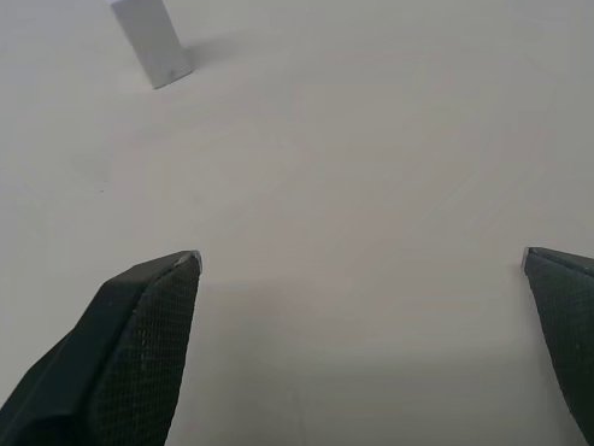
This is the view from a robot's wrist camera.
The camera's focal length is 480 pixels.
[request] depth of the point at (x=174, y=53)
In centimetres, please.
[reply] about 19.1 centimetres
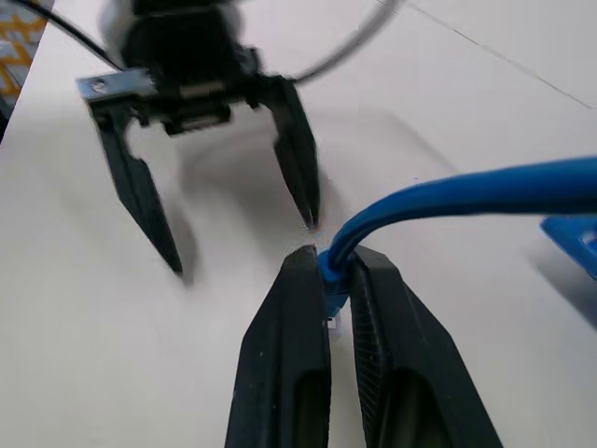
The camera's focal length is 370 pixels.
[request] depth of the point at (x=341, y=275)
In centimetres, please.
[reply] about 8.7 centimetres
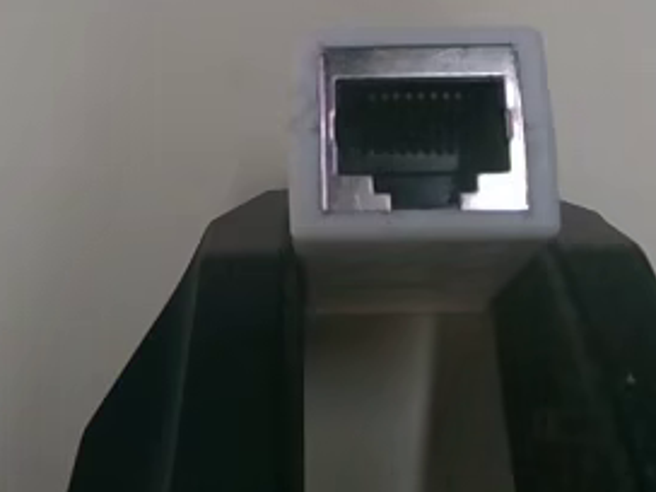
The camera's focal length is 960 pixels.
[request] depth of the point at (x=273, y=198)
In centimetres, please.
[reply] about 9.2 centimetres
